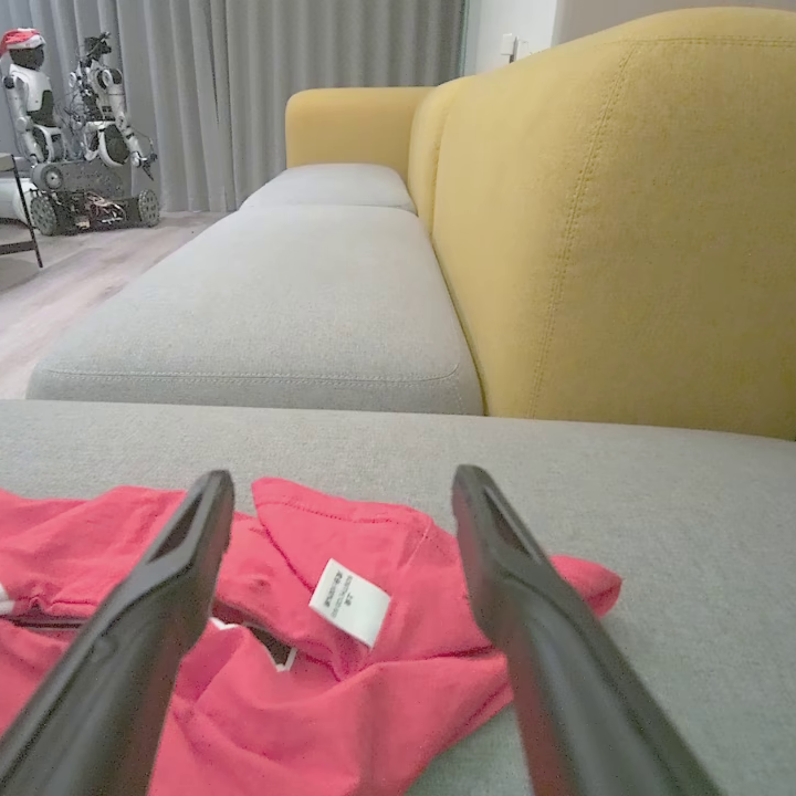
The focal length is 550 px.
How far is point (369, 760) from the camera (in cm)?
18.1
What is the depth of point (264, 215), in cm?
134.2
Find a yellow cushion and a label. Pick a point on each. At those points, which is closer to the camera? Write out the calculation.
Yellow cushion: pixel (676, 156), depth ≈ 43.0 cm
Label: pixel (347, 600), depth ≈ 22.7 cm
Compare the depths: 22.7 < 43.0
Closer to the camera: label
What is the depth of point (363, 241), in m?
1.088
